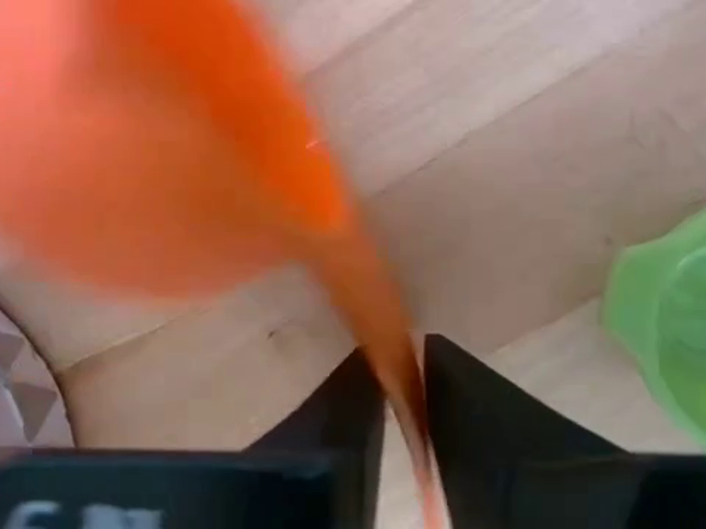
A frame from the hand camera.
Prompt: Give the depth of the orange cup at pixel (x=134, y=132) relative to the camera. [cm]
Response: 11.7 cm.

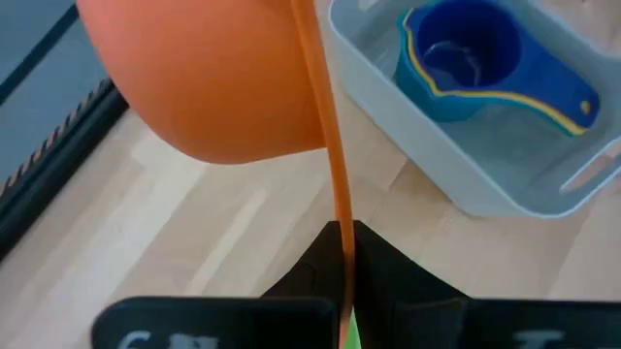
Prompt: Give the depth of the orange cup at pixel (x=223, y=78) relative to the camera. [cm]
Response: 8.3 cm.

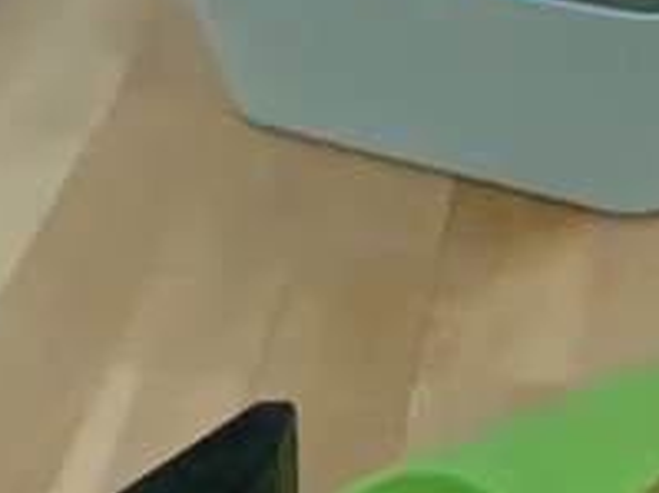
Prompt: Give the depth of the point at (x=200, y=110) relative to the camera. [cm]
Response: 41.5 cm.

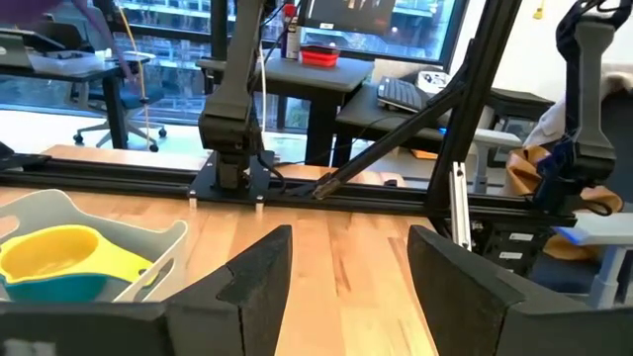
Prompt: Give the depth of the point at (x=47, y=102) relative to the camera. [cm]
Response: 281.2 cm.

